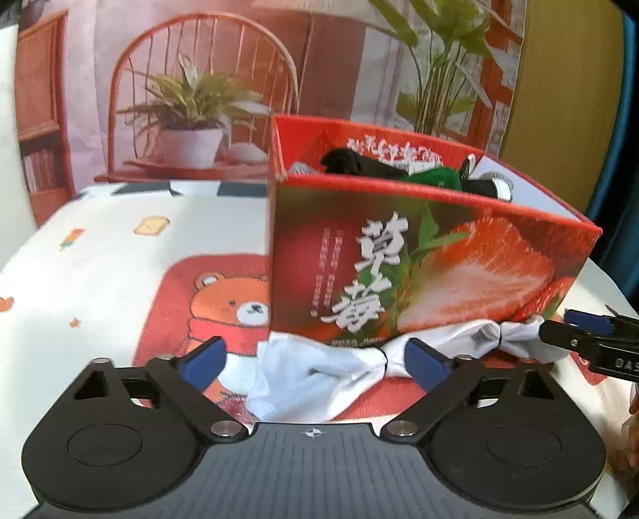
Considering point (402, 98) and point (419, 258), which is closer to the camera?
point (419, 258)

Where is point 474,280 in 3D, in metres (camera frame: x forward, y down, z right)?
(0.188, 0.008, 0.112)

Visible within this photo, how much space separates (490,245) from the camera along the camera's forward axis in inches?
6.74

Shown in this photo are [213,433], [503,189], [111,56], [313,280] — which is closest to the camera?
[213,433]

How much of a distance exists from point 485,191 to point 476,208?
0.125 metres

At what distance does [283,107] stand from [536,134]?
0.601m

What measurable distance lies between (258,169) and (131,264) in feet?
1.274

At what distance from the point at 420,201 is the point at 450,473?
0.132 metres

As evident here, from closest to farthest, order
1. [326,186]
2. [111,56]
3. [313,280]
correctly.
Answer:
[326,186] → [313,280] → [111,56]

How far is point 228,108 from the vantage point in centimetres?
49.9

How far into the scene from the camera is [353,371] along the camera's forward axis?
0.173 meters

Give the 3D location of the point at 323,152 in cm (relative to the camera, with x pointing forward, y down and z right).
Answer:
(33.5, -13.7, 0.9)

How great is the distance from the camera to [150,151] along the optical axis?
0.521 metres

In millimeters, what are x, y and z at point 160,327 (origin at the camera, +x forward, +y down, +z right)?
(207, 47, -121)

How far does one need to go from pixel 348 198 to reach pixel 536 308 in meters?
0.228

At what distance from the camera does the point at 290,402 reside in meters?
0.147

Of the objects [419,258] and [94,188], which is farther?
[94,188]

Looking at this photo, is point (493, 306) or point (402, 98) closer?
point (493, 306)

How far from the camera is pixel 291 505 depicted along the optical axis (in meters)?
0.038

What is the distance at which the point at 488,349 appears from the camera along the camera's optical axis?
0.691 feet

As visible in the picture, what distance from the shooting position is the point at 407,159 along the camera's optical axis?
35.0 cm

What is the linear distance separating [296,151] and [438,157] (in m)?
0.188

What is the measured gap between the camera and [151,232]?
0.311 meters
